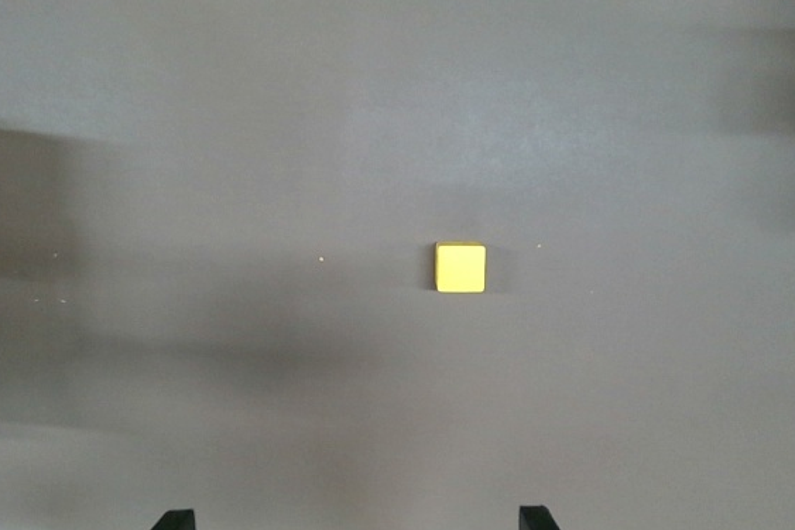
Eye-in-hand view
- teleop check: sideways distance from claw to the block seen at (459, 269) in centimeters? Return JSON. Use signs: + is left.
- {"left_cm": -8.3}
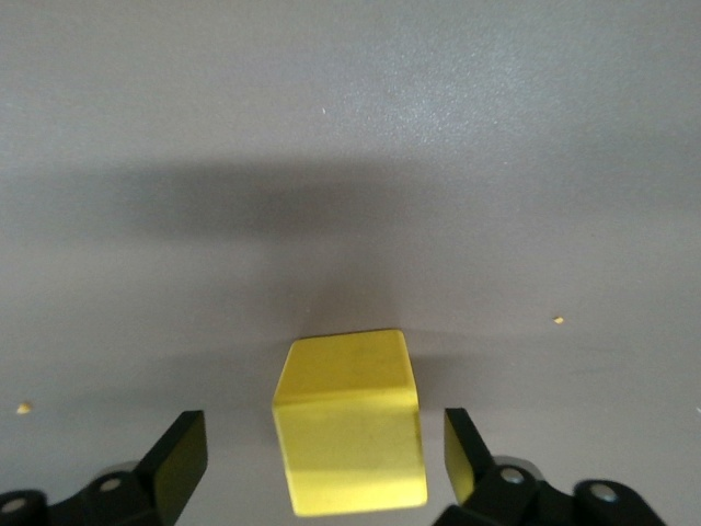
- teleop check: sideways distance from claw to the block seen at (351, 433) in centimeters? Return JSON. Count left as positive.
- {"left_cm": -1.0}
